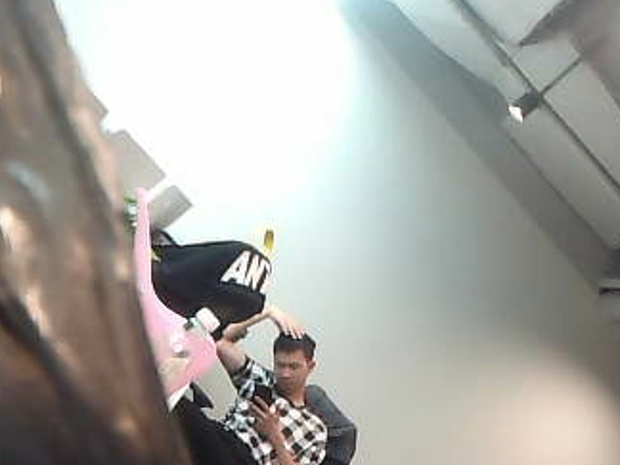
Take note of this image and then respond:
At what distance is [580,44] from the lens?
4.279 m

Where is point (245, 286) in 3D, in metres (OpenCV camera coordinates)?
(-0.162, 0.136, 2.208)

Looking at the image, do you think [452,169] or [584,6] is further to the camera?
[452,169]

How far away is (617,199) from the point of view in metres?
4.825

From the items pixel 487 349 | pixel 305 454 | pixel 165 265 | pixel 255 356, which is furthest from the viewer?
pixel 487 349

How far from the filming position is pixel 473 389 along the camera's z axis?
5.291 meters

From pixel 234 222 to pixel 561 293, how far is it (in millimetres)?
2149

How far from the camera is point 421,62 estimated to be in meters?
5.392

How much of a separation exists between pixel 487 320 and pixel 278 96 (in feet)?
6.161

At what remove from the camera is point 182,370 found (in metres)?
1.591

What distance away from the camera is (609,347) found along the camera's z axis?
5574mm

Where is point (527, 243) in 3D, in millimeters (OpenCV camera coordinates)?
(1376, 73, 5461)

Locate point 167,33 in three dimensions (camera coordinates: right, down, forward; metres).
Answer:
(-0.818, -1.145, 4.990)

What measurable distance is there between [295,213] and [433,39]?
137.7 cm

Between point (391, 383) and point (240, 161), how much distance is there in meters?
1.583

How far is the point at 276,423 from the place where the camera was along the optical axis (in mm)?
3756

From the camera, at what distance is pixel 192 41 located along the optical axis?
5.025 m

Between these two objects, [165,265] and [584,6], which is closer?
[165,265]

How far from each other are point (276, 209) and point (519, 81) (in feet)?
5.109

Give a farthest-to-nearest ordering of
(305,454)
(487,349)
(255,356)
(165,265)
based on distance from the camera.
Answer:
(487,349), (255,356), (305,454), (165,265)

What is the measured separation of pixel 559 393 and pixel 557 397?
0.028 m

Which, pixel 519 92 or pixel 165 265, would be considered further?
pixel 519 92

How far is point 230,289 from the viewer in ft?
7.143
